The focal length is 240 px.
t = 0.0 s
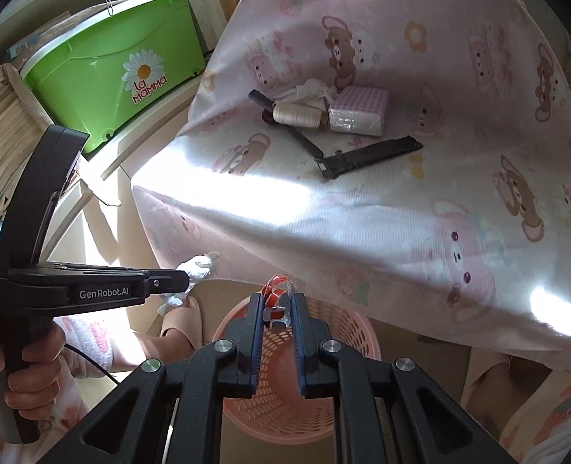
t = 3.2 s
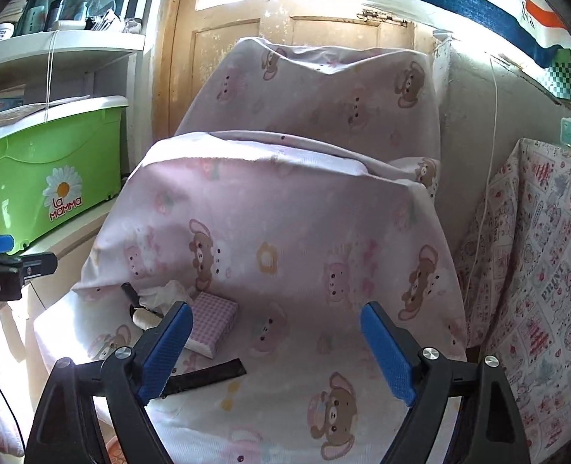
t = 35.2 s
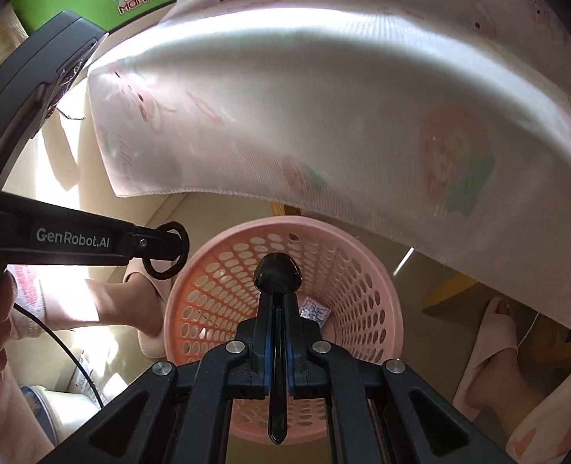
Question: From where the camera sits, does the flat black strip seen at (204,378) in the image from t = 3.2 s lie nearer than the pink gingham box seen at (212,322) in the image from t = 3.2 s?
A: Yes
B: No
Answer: A

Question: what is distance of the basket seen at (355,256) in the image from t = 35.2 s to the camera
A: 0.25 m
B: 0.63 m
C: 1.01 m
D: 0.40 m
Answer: A

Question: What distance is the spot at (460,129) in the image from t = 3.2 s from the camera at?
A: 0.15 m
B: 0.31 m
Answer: B

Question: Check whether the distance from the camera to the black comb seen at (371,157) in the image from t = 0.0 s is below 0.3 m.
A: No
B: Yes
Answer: B

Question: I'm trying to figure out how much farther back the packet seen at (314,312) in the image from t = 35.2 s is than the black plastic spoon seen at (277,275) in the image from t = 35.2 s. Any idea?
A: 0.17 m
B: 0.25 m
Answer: B

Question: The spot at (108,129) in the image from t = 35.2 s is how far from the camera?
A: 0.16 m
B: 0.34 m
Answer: A

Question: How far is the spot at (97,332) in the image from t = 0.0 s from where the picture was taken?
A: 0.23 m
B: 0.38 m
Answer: A

